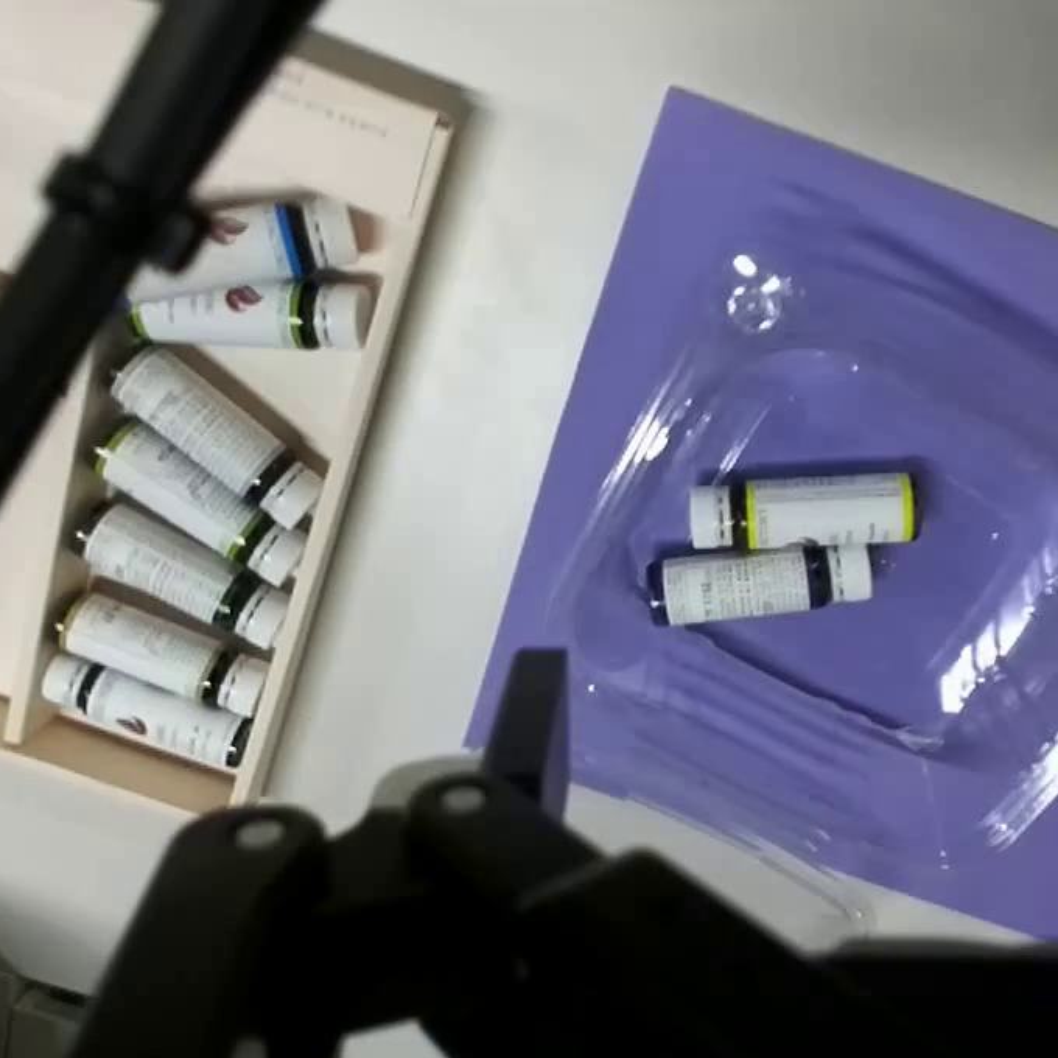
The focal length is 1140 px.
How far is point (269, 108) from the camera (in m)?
0.344
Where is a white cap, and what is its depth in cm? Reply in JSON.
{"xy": [711, 523], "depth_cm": 39.4}
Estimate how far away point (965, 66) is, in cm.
35.4
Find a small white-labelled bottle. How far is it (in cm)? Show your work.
Pixel: (185, 728)
Edge pixels: (44, 676), (245, 749)
Span in the image = sqrt((245 - 44)^2 + (749 - 676)^2) = 214 px
Real span ≈ 7.9 cm
Depth = focal length * real span / span in the image = 1140 * 7.9 / 214 = 42.1 cm
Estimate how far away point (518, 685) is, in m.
0.144
